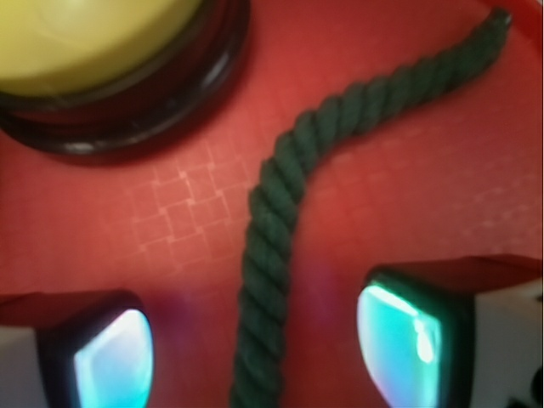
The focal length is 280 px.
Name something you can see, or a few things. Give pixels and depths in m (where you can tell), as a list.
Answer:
- dark green twisted rope [281, 229]
- yellow button [76, 42]: 0.056 m

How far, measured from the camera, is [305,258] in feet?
0.264

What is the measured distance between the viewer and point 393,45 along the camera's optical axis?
0.089 metres

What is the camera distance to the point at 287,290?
0.077 m

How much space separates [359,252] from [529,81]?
0.091 m

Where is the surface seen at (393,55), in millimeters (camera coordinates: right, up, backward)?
(44, 50, -89)

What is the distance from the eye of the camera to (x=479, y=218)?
0.082m

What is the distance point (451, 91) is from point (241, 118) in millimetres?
68

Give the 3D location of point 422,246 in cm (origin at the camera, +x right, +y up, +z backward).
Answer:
(4.8, -1.1, -8.0)

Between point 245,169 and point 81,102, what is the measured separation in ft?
0.148

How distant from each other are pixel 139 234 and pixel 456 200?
9.5 cm

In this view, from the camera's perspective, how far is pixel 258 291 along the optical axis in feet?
0.240

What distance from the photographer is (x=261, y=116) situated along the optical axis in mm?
86

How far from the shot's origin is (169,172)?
0.275ft

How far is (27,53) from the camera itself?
56 mm
